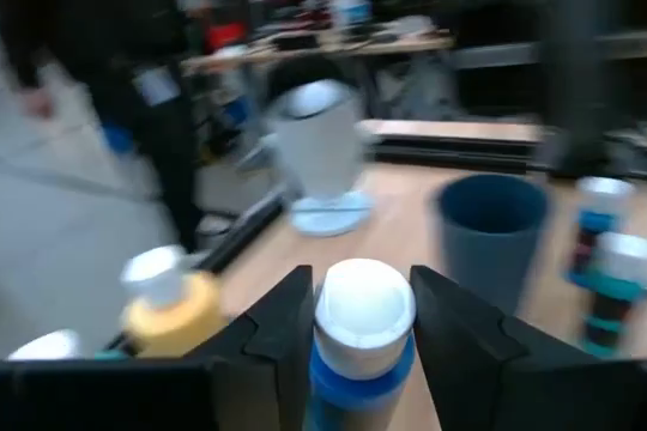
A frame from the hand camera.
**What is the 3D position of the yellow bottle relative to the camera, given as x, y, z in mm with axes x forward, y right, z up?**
(205, -83, -51)

